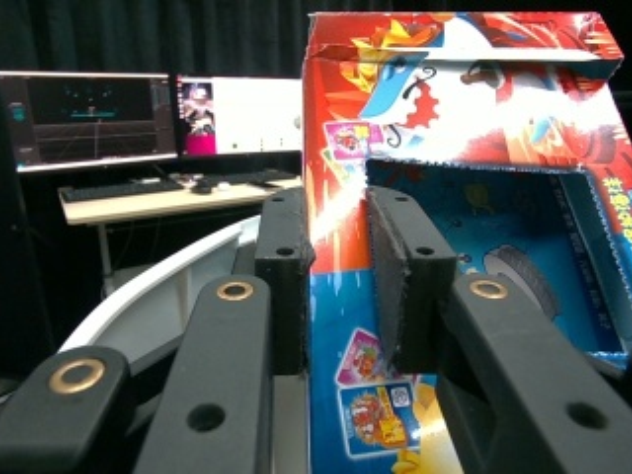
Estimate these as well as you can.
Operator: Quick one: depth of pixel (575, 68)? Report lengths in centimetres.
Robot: 16.3 centimetres
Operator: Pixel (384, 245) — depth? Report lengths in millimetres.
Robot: 97 millimetres
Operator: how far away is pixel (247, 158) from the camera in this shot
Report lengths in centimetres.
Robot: 213.4 centimetres
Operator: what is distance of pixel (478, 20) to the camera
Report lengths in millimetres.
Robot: 170 millimetres
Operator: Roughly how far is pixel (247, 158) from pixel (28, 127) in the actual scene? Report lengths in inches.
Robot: 36.7 inches
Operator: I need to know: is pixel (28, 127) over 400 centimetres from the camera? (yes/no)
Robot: no
